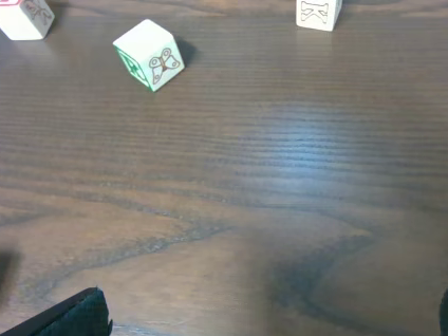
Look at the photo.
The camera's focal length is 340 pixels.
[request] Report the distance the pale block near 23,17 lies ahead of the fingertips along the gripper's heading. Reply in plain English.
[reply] 214 millimeters ahead.
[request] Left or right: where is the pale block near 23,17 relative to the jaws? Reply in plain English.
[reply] left
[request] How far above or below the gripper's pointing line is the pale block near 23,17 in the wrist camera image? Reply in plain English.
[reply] You need 82 millimeters up.
